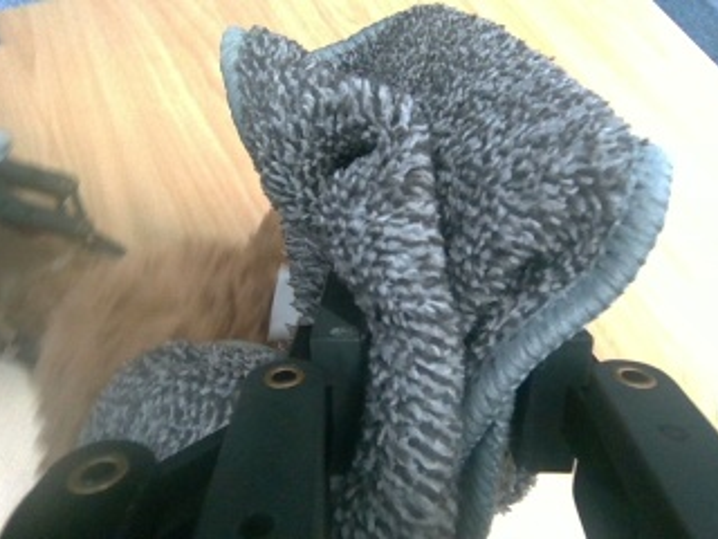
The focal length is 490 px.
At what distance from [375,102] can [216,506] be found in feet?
0.213

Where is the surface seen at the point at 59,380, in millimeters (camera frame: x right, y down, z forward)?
(-159, 59, 266)

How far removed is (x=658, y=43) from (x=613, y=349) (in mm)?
284

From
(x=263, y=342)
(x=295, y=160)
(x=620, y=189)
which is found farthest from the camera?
(x=263, y=342)

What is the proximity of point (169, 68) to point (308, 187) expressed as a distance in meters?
0.321

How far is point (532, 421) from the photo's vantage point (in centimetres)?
7.7

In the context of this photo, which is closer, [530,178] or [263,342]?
[530,178]

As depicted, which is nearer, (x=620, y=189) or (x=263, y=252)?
(x=620, y=189)

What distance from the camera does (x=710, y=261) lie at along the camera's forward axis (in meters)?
0.319

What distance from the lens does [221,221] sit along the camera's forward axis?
0.309m

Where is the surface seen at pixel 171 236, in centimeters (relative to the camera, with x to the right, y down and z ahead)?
(-11.4, -2.0, 30.3)

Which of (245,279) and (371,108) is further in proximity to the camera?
(245,279)

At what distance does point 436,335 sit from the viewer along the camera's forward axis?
7.4 cm

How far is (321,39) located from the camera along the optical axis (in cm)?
37.7

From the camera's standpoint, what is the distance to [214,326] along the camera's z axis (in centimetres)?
28.2

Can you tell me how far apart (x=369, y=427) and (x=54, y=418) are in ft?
0.810

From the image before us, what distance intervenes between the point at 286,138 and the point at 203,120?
11.00 inches

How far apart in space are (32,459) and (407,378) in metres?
0.258

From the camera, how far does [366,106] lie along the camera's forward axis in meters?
0.084

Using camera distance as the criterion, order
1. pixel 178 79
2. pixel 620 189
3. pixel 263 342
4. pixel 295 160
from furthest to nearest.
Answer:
1. pixel 178 79
2. pixel 263 342
3. pixel 295 160
4. pixel 620 189

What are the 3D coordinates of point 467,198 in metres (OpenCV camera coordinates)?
(0.018, -0.011, 0.078)

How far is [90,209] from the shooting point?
307mm

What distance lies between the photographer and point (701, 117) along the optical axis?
1.215 feet
